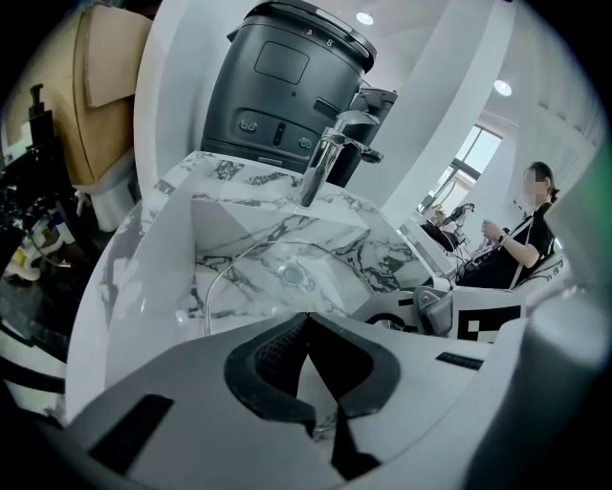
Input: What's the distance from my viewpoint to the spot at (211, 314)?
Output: Roughly 19.6 centimeters from the viewpoint.
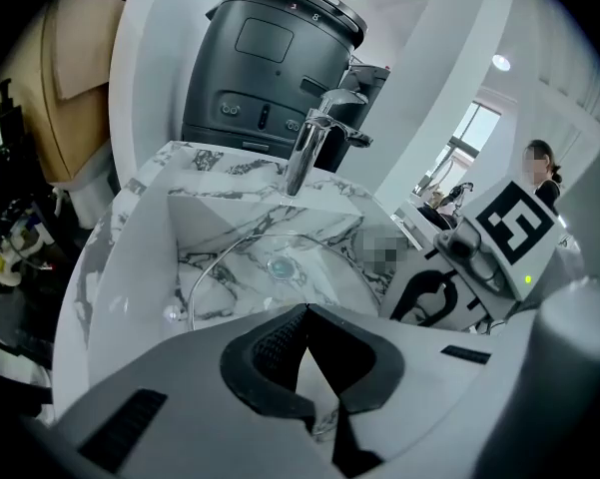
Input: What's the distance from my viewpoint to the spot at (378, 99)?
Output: Roughly 40.0 centimeters from the viewpoint.
